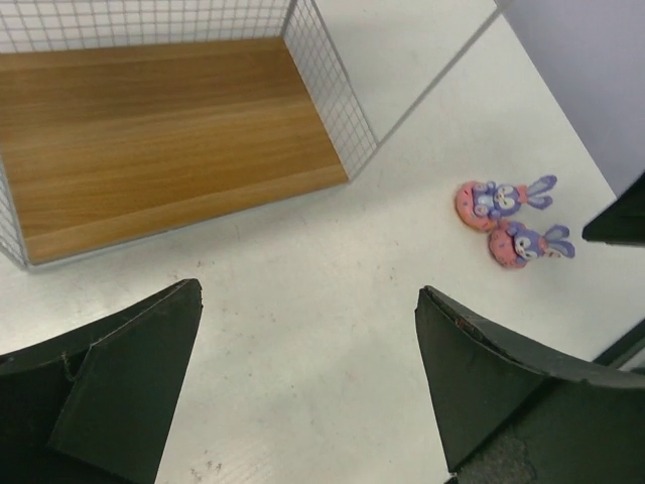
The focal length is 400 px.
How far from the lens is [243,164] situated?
37.8 centimetres

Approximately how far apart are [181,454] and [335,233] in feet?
0.770

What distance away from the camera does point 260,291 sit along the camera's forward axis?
0.358 metres

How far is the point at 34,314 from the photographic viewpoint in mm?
293

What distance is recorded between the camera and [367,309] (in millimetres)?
390

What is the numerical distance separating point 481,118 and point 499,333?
0.522 m

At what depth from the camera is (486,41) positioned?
60.9cm

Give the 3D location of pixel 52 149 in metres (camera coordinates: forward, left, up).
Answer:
(0.319, 0.218, 0.079)

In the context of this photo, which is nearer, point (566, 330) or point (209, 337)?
point (209, 337)

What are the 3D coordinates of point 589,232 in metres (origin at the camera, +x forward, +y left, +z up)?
(0.348, -0.238, 0.013)

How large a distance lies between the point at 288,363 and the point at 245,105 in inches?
10.07

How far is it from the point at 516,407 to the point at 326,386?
11.71 inches

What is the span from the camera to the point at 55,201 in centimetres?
30.7

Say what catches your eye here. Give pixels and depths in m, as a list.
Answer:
- bottom board [161, 131]: 0.358 m

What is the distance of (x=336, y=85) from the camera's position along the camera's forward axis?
1.543ft

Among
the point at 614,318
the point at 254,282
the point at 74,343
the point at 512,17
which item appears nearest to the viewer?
the point at 74,343

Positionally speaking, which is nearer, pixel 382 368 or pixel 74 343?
pixel 74 343

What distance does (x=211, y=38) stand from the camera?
0.419 m
